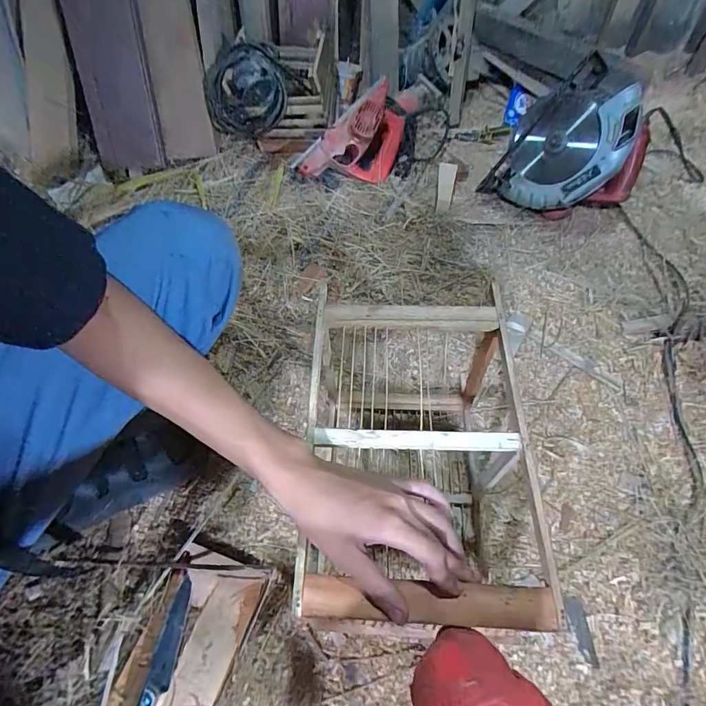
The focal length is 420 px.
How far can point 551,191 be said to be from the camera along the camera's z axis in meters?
0.79

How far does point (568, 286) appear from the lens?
0.77 m

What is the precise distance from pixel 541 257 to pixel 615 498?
45.2 centimetres

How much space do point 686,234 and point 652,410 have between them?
1.436 feet

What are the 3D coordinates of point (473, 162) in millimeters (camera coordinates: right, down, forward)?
(289, -457, 1005)

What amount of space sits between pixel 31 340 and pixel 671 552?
70.9 cm

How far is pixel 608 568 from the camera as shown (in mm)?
536

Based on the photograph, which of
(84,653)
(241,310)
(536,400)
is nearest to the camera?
(84,653)

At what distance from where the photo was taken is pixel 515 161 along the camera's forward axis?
81.2 cm

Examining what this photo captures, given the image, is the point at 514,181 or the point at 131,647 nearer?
the point at 131,647

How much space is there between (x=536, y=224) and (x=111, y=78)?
925mm

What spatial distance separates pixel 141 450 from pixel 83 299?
13.80 inches

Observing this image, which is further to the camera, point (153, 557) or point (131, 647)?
point (153, 557)

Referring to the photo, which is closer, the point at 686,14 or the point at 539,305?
the point at 539,305

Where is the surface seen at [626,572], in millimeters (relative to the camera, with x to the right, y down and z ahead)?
(346, 278, 531)

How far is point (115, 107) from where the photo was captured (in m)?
0.89

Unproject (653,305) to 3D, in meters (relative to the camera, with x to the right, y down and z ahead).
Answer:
(0.517, -0.081, 0.722)

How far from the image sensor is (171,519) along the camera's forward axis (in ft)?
1.90

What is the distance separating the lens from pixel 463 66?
3.355ft

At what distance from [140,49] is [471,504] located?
1053 millimetres

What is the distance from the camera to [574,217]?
2.875ft

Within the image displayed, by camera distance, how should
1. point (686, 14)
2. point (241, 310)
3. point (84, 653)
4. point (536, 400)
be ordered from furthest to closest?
point (686, 14), point (241, 310), point (536, 400), point (84, 653)

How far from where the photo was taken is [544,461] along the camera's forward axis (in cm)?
60.8
